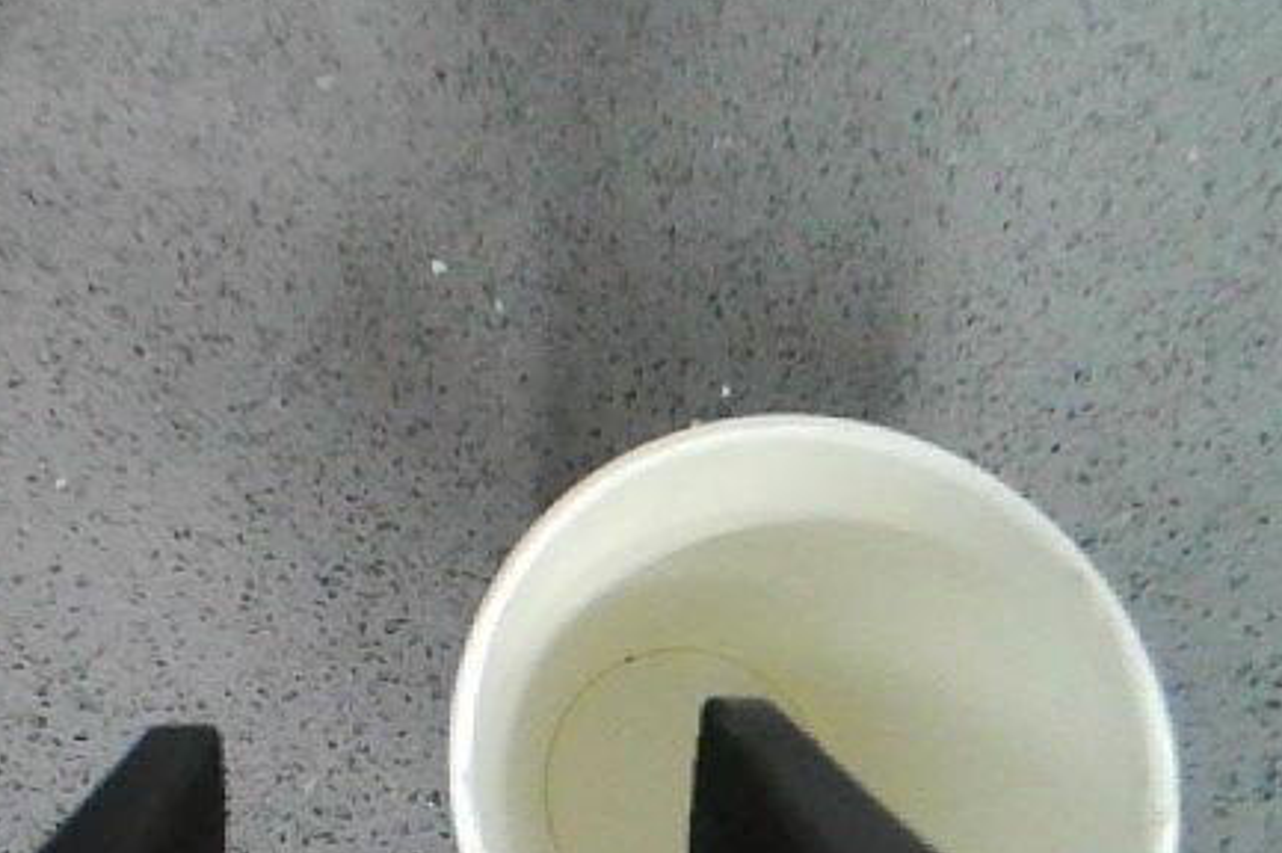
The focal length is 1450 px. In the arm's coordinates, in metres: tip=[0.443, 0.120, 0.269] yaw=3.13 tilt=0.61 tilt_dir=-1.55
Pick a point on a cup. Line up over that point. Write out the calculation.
Cup: at (833, 570)
Where the gripper would land: (467, 792)
Gap right in the image ≈ 0.055 m
Gap up in the image ≈ 0.032 m
Image right, in the arm's axes = (cos(yaw), sin(yaw)) = (cos(3.13), sin(3.13)) = (-1.000, 0.012)
Image up, in the arm's axes = (-sin(yaw), cos(yaw)) = (-0.012, -1.000)
Move = gap right · image right + gap up · image up = 0.055 · (-1.000, 0.012) + 0.032 · (-0.012, -1.000) = (-0.055, -0.031) m
Goal = tip + move = (0.443, 0.120) + (-0.055, -0.031) = (0.388, 0.089) m
Length of the move = √((-0.055)² + (-0.031)²) = 0.063 m
Lined up to begin with (within 0.02 m)? 0.063 ≥ 0.02, so no
